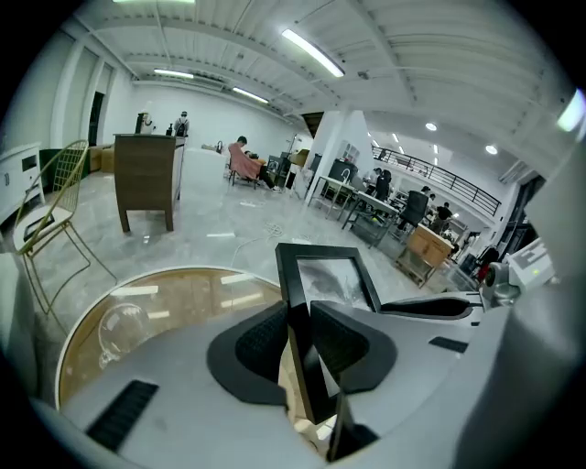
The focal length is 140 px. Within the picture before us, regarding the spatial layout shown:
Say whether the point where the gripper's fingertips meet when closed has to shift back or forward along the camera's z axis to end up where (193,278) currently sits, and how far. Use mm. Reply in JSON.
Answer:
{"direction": "forward", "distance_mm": 199}

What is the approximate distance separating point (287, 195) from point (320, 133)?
2.12 m

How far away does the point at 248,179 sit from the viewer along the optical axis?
3393 mm

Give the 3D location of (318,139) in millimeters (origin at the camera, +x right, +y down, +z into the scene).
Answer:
(654, -2768, 3507)

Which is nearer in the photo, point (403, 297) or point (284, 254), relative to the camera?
point (284, 254)

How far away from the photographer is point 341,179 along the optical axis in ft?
9.76

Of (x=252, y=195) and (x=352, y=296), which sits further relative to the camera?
(x=252, y=195)

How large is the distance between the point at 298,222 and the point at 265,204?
25.73 inches

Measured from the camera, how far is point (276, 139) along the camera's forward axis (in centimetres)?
474.1

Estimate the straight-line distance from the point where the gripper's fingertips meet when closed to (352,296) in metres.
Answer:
0.05

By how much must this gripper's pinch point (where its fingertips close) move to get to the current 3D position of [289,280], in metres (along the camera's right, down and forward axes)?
(-0.013, -0.017, -0.002)

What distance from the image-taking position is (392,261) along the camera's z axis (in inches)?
80.24

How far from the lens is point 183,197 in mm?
1508

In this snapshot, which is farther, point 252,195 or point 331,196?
point 331,196

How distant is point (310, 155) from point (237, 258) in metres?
3.83

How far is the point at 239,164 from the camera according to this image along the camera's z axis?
252.2cm

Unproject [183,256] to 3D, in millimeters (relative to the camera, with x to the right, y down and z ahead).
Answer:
(-782, 144, 810)

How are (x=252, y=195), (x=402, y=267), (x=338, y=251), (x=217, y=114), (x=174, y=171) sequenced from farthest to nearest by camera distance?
(x=217, y=114) → (x=252, y=195) → (x=402, y=267) → (x=174, y=171) → (x=338, y=251)

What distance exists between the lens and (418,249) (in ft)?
5.11

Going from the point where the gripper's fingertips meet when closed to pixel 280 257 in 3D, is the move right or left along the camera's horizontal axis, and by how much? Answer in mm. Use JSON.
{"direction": "left", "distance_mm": 20}

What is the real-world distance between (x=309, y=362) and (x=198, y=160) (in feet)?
9.14

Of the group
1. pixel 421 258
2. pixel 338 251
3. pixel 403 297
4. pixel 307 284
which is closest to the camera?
pixel 307 284

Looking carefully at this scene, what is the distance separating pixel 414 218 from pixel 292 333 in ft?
9.74

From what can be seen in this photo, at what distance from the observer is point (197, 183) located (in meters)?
2.07

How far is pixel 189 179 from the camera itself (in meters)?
1.96

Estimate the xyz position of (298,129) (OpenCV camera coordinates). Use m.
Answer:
(0.106, -4.440, 4.976)

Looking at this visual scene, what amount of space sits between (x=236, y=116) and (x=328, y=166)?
12.223ft
